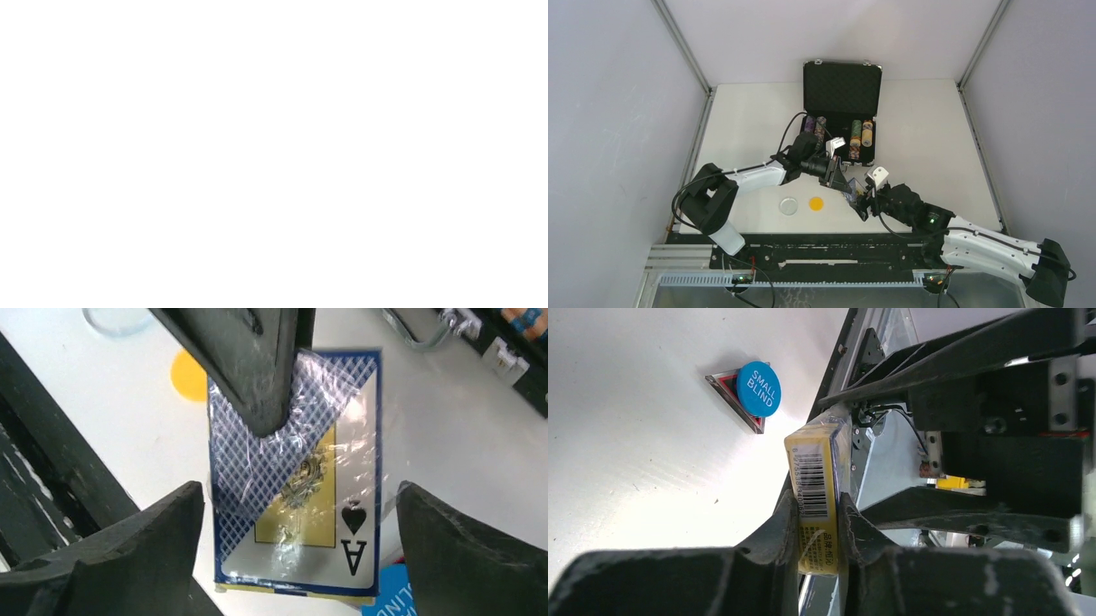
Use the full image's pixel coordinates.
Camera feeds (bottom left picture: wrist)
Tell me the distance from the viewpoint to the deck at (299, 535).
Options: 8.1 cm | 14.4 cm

14.4 cm

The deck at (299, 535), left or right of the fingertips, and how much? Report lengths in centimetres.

left 0.1 cm

